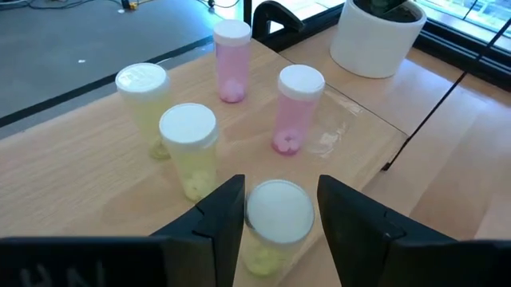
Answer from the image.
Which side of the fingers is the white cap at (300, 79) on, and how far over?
The horizontal offset in the image from the tool tip to the white cap at (300, 79) is 14 mm to the right.
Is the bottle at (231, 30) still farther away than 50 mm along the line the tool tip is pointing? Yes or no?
yes
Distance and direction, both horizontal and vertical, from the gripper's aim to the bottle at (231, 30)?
Getting the TCP in line with the bottle at (231, 30) takes 28 mm to the left and 70 mm up.
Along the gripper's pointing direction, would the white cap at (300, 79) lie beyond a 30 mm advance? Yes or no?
yes
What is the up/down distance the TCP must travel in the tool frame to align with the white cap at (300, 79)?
In the eye-in-hand camera, the up/down gap between the gripper's aim and the white cap at (300, 79) is 41 mm up.
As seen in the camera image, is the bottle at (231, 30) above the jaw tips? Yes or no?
Yes.
